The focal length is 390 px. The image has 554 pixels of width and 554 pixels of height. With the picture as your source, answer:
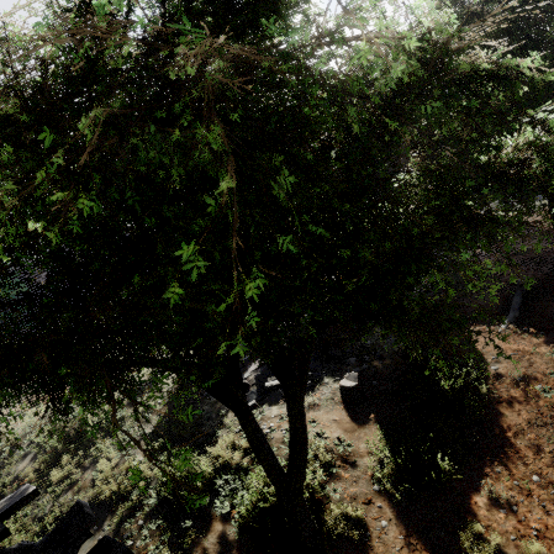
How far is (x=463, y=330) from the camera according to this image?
17.0ft

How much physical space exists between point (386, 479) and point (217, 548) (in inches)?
126

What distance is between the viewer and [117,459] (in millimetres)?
9415

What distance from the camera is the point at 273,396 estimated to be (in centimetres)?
1037

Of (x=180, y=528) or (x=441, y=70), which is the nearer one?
(x=441, y=70)

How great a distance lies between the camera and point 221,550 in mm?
6743

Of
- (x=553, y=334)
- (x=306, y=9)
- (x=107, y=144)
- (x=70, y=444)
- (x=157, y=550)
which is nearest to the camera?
(x=107, y=144)

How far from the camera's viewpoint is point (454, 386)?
8.41 metres

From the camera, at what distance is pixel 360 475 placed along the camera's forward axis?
24.3ft

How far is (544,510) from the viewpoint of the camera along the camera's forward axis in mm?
6259

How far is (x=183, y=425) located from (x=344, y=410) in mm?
4123

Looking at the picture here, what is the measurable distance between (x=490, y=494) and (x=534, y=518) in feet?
2.01

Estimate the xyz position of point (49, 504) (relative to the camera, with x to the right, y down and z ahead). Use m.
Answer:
(-5.25, 5.23, 8.76)

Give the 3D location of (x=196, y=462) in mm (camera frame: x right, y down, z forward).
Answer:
(-1724, 3918, 8227)

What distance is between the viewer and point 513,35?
8327 mm

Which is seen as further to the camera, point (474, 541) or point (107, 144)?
point (474, 541)

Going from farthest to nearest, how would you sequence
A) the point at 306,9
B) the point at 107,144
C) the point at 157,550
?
the point at 157,550 > the point at 306,9 > the point at 107,144

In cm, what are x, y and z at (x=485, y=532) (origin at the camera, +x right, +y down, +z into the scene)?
(312, 386, 611)

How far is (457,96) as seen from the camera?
389 centimetres

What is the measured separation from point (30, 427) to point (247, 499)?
27.6 feet

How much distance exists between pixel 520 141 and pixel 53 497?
1130cm

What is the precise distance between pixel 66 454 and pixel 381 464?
8.11 metres

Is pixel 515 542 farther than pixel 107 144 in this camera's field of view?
Yes
